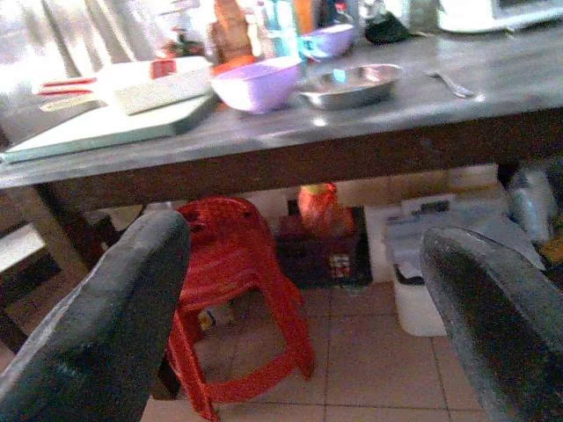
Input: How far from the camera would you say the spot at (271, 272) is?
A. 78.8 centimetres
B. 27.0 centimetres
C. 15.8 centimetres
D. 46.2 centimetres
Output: A
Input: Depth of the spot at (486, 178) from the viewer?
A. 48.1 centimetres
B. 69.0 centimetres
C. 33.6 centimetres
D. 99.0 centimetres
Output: D
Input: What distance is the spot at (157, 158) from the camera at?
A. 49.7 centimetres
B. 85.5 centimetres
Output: A
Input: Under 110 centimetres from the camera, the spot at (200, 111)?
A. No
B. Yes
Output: B
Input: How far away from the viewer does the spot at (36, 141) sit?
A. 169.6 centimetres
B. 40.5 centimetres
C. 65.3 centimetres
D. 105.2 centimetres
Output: C
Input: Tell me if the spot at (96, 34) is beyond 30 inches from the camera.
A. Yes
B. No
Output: A
